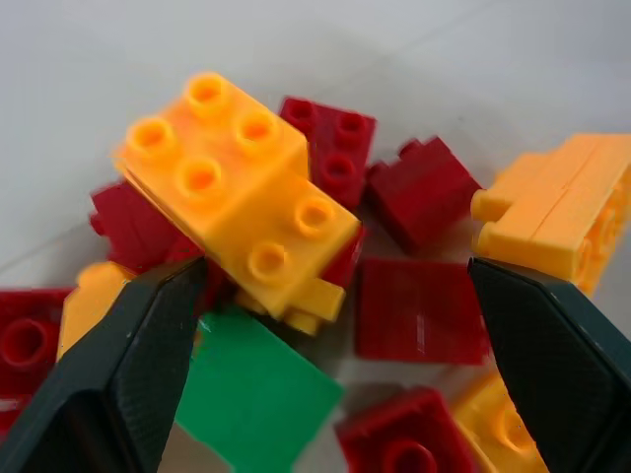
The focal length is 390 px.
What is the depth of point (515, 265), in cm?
9.2
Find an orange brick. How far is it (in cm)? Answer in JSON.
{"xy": [242, 187], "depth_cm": 8.7}
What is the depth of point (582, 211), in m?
0.094
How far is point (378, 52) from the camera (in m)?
0.169
